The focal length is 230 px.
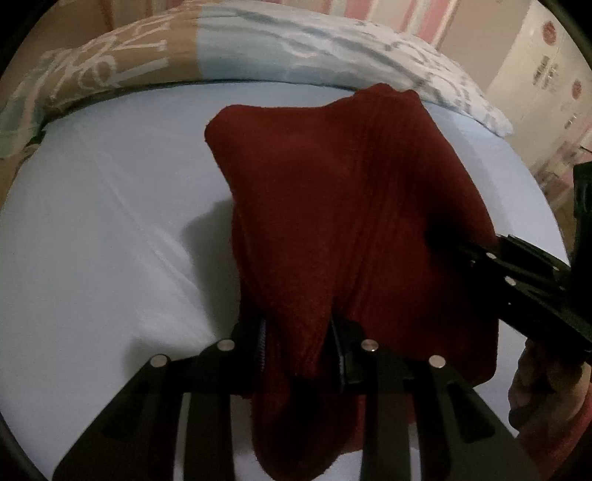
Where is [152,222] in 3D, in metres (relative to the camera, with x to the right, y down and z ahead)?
(-0.179, -0.027, 0.243)

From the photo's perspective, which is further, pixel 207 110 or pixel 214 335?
pixel 207 110

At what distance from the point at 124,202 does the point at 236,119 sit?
0.758 feet

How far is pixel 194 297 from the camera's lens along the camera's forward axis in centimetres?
21.5

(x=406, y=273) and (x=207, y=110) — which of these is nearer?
(x=406, y=273)

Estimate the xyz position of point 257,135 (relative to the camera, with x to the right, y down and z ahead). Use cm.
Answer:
(-2.5, -7.0, 13.4)

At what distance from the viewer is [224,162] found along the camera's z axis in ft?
0.416

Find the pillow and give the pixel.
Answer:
(259, 48)

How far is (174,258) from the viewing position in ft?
0.752

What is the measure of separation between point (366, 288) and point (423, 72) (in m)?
0.696

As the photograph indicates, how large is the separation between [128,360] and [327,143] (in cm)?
28.4

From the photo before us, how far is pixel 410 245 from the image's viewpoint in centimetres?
14.7

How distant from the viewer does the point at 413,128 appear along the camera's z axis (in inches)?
6.39

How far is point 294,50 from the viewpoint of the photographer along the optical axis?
1.211 ft

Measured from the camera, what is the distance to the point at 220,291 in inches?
8.80

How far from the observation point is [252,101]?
380 mm

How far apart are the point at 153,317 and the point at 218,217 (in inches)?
5.46

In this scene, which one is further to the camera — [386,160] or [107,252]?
[107,252]
